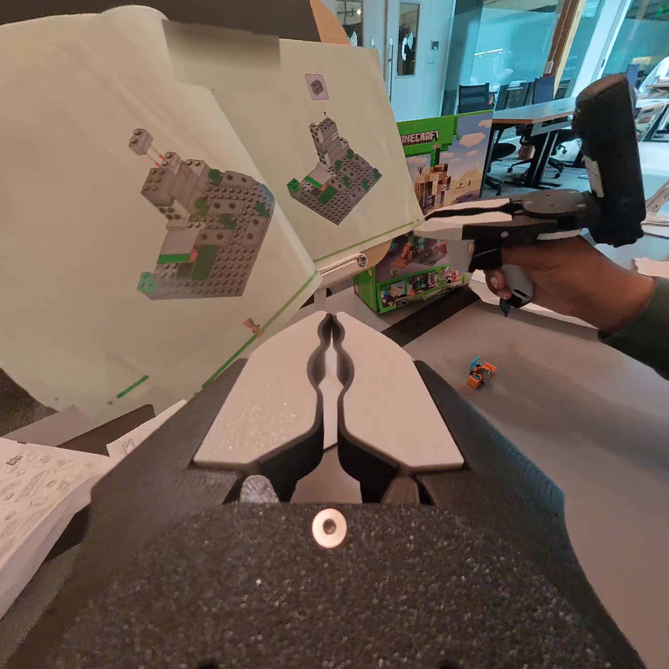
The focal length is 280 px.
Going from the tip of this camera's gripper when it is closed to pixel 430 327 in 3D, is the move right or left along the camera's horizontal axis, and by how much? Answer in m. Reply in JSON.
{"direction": "right", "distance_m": 0.158}

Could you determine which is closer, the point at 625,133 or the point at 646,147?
the point at 625,133

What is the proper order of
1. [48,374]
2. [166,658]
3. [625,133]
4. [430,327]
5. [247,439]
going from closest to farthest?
[166,658]
[247,439]
[48,374]
[625,133]
[430,327]

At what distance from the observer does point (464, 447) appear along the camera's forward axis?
68mm

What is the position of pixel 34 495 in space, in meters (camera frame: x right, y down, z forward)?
(-0.288, 0.155, 0.270)

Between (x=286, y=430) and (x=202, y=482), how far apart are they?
21 mm

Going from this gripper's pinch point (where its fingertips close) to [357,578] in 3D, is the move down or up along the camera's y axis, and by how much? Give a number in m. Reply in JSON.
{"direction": "down", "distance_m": 0.047}

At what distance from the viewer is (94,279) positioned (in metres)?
0.158

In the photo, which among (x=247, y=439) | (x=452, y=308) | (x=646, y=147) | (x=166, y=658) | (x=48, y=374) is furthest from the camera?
(x=646, y=147)

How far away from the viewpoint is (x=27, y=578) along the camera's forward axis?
0.742 feet

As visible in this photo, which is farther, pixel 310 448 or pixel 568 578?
pixel 310 448

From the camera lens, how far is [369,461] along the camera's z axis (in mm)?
68

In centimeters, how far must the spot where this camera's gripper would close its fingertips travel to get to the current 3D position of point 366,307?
37.7

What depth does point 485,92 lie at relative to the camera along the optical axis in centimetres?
306.4

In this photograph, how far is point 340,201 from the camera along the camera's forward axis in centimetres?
26.5

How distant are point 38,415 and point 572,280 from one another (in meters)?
1.883

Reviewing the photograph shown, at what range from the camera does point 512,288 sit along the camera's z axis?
0.995 ft

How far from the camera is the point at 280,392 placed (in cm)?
8.2

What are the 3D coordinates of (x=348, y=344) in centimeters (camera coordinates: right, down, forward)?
(0.5, 0.4, 10.3)

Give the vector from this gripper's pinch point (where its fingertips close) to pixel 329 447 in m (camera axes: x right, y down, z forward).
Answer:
(-0.005, 0.134, 0.166)

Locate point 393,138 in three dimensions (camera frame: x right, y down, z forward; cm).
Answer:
(6.2, -20.7, 29.6)

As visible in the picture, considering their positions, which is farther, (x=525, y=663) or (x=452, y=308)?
(x=452, y=308)

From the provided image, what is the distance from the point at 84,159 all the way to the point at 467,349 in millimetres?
434

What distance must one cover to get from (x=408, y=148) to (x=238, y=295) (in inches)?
12.97

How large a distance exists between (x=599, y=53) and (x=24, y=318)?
7.874 m

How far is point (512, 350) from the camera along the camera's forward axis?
0.404 metres

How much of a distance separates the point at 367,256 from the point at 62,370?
0.855 ft
